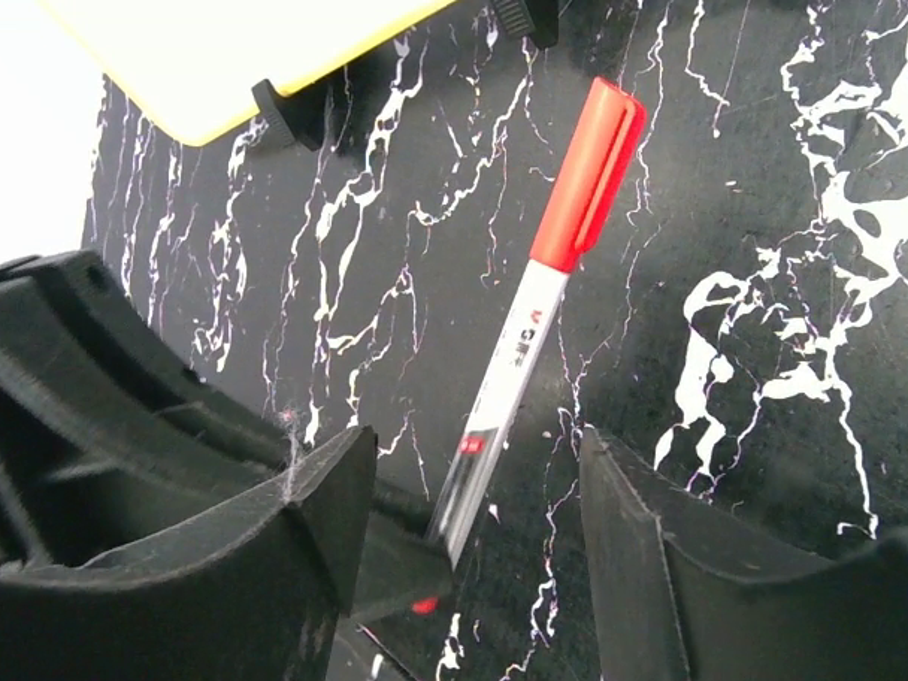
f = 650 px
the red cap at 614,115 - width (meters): 0.012
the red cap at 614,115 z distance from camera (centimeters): 13.1
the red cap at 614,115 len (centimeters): 3.8
